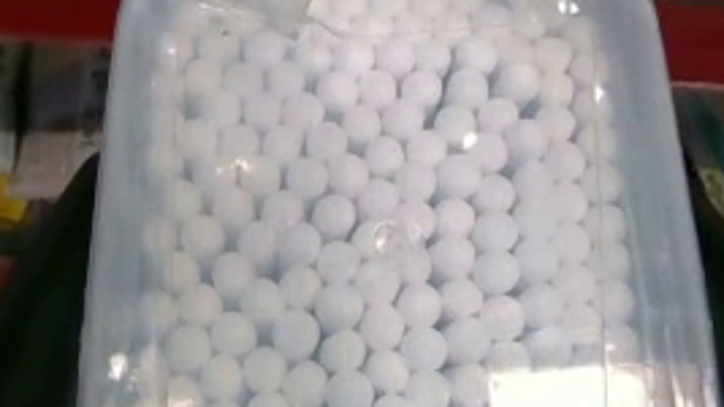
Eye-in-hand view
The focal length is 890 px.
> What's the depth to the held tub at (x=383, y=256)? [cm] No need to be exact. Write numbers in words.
Nine centimetres.
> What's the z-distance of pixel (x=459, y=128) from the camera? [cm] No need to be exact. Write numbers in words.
Ten centimetres.
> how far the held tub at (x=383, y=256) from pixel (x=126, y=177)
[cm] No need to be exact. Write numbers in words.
Three centimetres.
